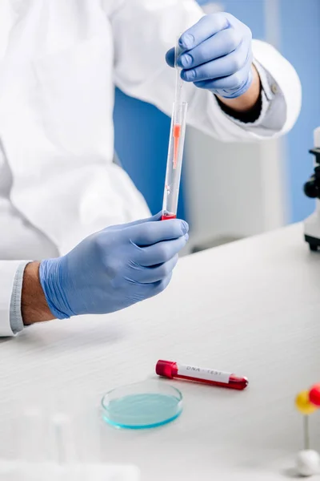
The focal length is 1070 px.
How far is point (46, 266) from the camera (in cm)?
134.3
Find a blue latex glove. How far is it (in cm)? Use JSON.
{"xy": [113, 268], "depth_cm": 127.8}
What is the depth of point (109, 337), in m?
1.316
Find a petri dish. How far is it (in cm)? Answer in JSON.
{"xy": [142, 405], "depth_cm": 113.4}
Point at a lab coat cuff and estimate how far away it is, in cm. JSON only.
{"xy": [17, 300], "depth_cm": 133.4}
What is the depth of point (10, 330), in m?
1.328
